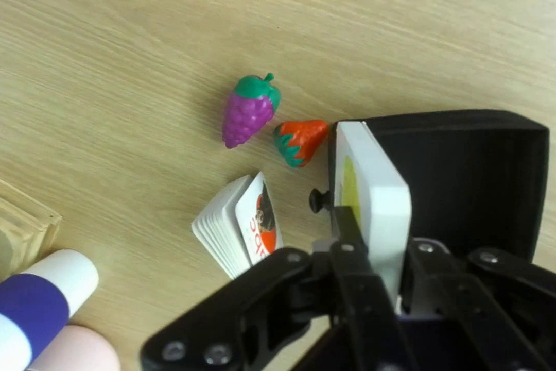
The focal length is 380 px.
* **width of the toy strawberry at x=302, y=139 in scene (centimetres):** 4.4
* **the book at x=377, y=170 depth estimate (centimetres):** 14.8
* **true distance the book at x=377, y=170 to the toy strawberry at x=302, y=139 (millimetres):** 196
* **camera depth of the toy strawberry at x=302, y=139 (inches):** 13.3
